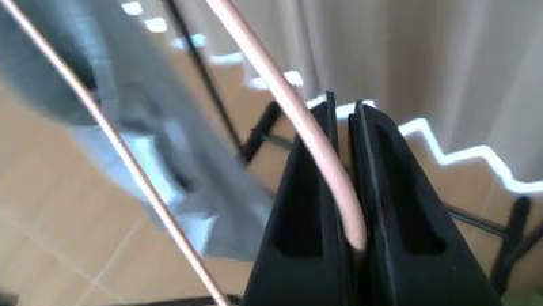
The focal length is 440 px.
> Under 40 cm from the camera, pixel <508, 102>? Return JSON.
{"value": false}
> Under 50 cm from the camera, pixel <145, 283>? Return JSON.
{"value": false}
> Under 200 cm from the camera, pixel <357, 71>? Return JSON.
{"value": true}
> Under 70 cm from the camera, pixel <44, 280>? Return JSON.
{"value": false}
> Under 49 cm from the camera, pixel <501, 245>? Return JSON.
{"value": false}
